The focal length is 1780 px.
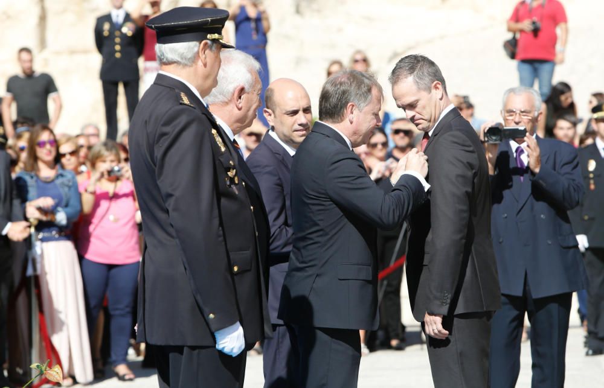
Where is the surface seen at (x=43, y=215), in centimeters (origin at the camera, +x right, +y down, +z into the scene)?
(-213, 18, 1467)

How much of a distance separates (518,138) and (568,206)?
836mm

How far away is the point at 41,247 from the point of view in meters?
15.0

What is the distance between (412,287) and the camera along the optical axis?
8788mm

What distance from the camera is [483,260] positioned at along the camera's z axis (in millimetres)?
8612

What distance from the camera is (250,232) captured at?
23.6 ft

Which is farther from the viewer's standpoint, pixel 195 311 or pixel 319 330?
pixel 319 330

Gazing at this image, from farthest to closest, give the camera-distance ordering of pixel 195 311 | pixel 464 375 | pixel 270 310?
pixel 270 310
pixel 464 375
pixel 195 311

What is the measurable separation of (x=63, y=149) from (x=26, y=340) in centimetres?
198

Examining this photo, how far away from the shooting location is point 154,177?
6.90 meters

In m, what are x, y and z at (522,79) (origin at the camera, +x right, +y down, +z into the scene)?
(3.05, -1.59, 24.61)

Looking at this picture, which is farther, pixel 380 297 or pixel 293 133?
pixel 380 297

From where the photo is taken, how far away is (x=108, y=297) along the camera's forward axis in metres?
15.6

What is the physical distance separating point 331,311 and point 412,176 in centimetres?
73

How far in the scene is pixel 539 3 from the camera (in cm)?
2481

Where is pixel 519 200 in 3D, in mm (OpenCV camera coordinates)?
(1354, 41, 11083)

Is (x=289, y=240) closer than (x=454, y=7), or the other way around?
(x=289, y=240)

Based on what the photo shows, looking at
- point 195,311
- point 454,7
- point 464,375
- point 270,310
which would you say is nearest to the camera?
point 195,311

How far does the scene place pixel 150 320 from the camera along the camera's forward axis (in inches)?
279

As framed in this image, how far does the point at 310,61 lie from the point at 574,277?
26919 millimetres

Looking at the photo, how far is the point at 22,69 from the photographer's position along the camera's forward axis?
2403 centimetres

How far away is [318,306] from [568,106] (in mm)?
14126

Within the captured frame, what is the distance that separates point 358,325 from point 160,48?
73.3 inches
